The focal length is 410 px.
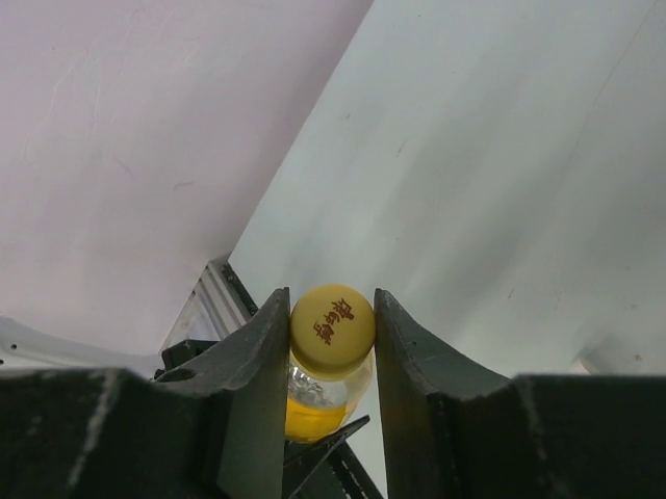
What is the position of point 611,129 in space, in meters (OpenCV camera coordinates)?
(0.236, -0.106, 0.347)

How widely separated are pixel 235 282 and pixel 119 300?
0.23 metres

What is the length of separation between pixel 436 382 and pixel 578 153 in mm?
370

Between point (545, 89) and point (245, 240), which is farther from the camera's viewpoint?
point (245, 240)

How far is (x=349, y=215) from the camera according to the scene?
0.55 meters

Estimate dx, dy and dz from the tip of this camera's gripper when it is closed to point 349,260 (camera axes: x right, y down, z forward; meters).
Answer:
(0.016, -0.006, 0.380)

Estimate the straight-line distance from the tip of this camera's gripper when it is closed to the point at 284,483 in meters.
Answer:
0.16

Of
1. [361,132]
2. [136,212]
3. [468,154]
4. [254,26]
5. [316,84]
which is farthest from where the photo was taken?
[316,84]

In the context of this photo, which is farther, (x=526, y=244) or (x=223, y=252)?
(x=223, y=252)

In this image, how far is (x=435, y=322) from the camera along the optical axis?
416 millimetres

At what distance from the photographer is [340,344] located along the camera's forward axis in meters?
0.13

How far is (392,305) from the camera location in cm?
12.4

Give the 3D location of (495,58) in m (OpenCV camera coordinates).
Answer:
(0.179, -0.219, 0.455)

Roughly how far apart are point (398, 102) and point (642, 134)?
29.6 centimetres

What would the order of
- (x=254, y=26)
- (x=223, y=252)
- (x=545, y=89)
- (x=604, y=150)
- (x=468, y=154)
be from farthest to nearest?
(x=223, y=252)
(x=254, y=26)
(x=468, y=154)
(x=545, y=89)
(x=604, y=150)

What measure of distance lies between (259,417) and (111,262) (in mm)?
728

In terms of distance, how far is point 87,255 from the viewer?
68.0 cm

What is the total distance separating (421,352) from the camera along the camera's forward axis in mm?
88

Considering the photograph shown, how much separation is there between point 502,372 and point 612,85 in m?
0.27

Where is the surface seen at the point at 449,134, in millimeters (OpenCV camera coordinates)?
(129, -137, 471)

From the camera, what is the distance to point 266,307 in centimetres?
12.2

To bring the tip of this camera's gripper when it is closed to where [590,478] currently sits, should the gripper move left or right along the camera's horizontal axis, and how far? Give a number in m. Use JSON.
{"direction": "right", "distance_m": 0.020}

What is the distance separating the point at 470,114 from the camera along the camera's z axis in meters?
0.46

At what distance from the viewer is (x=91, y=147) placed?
60.7 centimetres

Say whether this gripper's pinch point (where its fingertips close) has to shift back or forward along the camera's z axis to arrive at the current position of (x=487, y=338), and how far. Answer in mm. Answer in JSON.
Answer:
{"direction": "forward", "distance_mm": 224}

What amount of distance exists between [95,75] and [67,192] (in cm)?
18.2

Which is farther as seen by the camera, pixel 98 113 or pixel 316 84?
pixel 316 84
